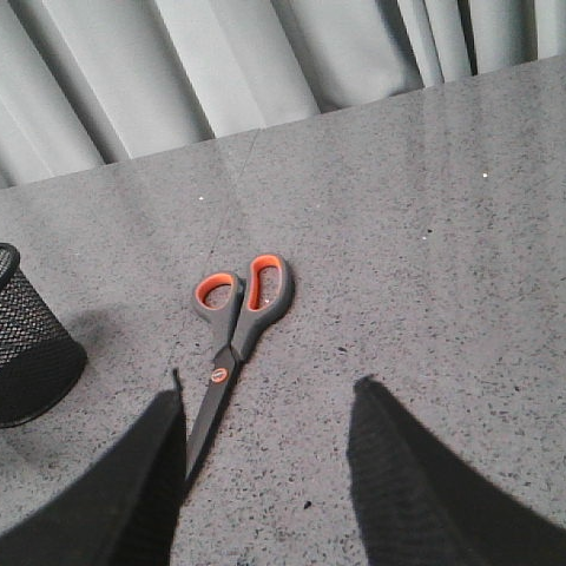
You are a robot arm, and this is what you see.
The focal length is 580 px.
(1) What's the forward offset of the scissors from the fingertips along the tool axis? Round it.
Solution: ~10in.
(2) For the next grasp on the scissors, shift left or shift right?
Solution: Left.
